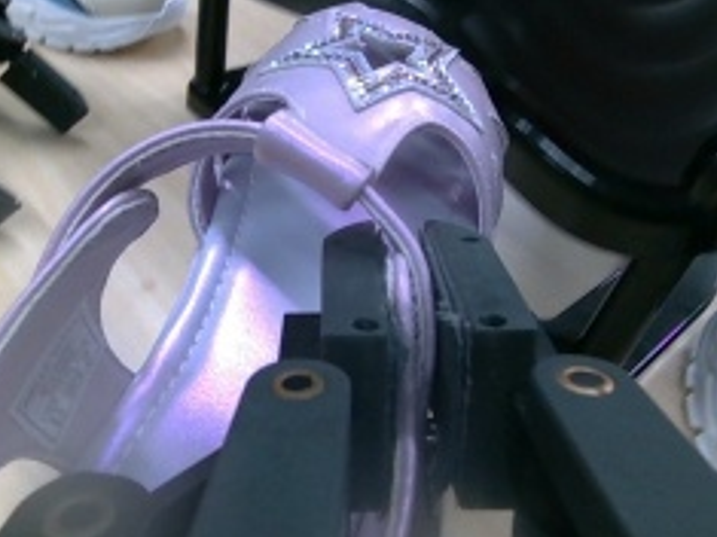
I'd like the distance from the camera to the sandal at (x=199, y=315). 129 mm
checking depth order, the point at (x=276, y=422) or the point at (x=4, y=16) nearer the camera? The point at (x=276, y=422)
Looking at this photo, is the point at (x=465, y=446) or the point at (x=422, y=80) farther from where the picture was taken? The point at (x=422, y=80)
